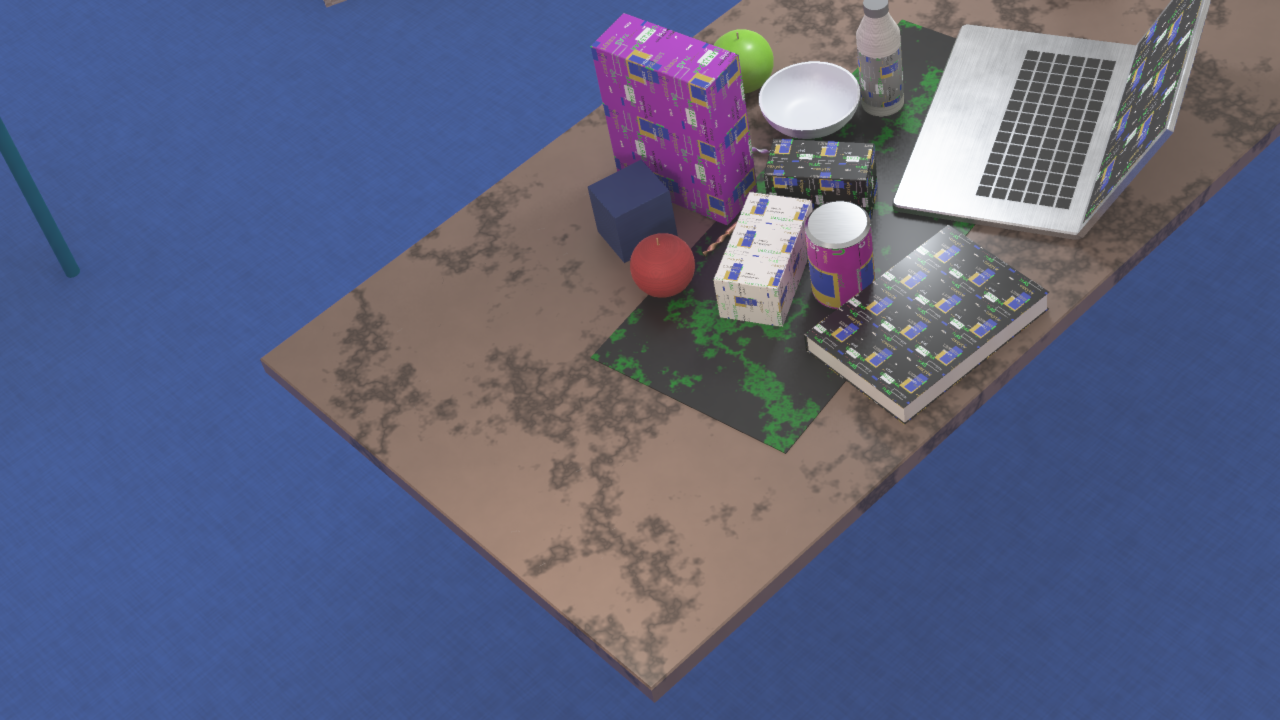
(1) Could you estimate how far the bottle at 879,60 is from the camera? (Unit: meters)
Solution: Roughly 2.43 m.
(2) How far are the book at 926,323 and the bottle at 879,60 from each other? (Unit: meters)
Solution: They're about 0.38 m apart.
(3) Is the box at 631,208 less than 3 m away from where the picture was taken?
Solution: Yes
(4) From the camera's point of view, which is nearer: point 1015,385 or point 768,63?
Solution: Closer: point 768,63
